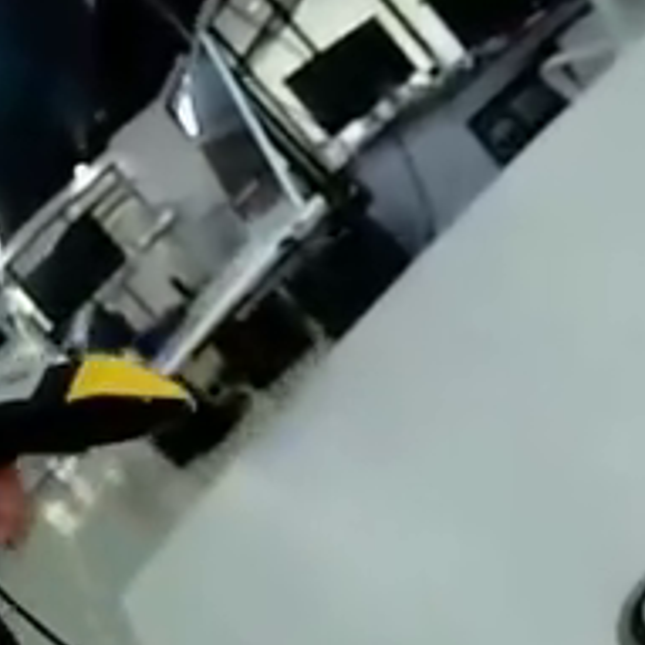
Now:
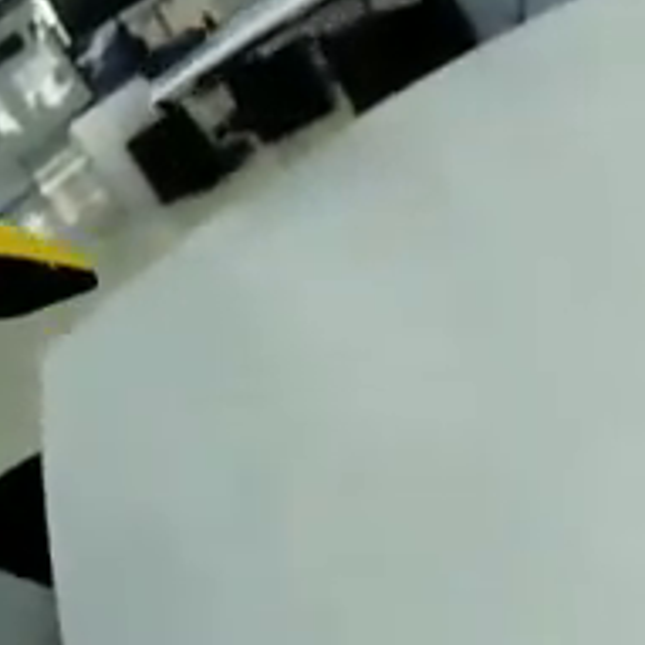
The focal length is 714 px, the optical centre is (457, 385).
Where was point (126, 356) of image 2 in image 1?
[195, 576]
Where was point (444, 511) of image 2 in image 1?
[425, 595]
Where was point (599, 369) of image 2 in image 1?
[503, 484]
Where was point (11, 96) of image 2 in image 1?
hidden
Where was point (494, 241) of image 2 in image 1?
[434, 424]
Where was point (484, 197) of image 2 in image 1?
[424, 394]
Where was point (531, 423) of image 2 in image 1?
[468, 529]
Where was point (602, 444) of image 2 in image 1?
[509, 525]
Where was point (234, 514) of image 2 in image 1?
[299, 644]
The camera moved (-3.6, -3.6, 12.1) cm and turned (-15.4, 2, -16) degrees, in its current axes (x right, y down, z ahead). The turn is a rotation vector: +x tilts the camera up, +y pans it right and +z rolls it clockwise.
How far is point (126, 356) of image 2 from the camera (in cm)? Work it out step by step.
Match in image 1: (195, 576)
Lens distortion: too large to triangulate
Estimated depth ≈ 39.0 cm
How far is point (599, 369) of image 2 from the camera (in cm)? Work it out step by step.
Match in image 1: (503, 484)
Lens distortion: small
Without the rotation = (503, 484) rotated by (15.4, -2, 16) degrees = (476, 299)
Disparity in x = 476 - 599 = -123 px
Pixels from centre = 476 - 457 = 19 px
Depth = (focal length × move right - pixels from centre × move ahead) / disparity = (714 × (-3.6) - 19 × 12.1) / (-123) = (-2570.4 - 229.9) / (-123) = -2800.3 / (-123) = 22.8 cm
